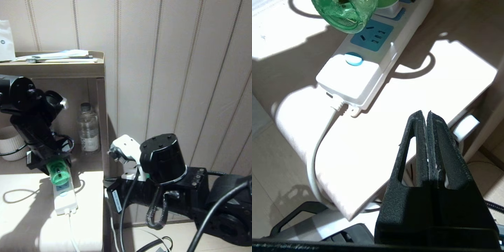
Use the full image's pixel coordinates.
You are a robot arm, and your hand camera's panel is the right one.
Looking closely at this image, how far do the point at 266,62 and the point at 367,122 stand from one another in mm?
164

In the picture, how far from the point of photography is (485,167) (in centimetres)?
86.8

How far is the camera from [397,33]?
221 mm

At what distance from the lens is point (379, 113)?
22.7 centimetres

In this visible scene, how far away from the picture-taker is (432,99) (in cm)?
22.1

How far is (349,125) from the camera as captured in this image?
0.23 m

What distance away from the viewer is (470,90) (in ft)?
0.71

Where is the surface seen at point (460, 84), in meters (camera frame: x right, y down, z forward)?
(0.084, -0.043, 0.222)

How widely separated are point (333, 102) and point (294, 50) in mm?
112

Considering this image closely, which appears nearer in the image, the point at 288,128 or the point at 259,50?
the point at 288,128

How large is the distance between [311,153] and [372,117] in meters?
0.07

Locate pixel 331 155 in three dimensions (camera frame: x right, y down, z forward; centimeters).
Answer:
(-4.3, 2.8, 21.9)

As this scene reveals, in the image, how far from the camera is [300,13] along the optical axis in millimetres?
317

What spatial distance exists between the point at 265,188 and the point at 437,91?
0.98 metres

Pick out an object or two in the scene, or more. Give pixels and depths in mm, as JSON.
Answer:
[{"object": "round blue button", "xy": [353, 59], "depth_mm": 221}]

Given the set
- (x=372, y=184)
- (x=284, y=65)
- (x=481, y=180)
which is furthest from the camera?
(x=481, y=180)

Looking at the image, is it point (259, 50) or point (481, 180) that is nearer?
point (259, 50)

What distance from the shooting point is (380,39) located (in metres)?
0.22
